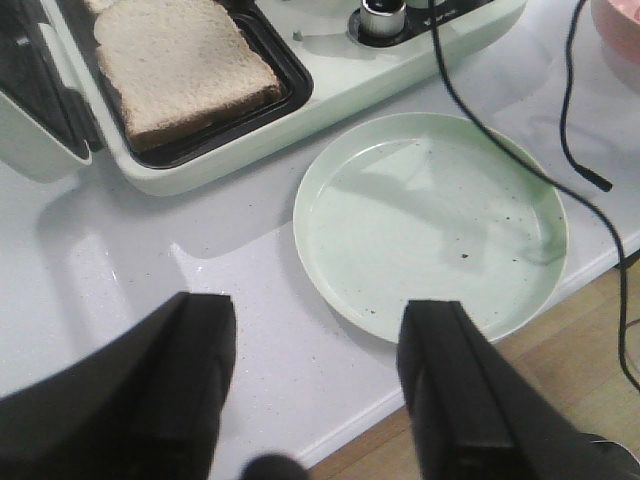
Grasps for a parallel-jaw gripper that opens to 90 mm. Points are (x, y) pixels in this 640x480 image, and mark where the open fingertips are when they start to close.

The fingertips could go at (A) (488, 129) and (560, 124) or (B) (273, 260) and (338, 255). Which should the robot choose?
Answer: B

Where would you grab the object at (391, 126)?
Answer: [[505, 190], [557, 182]]

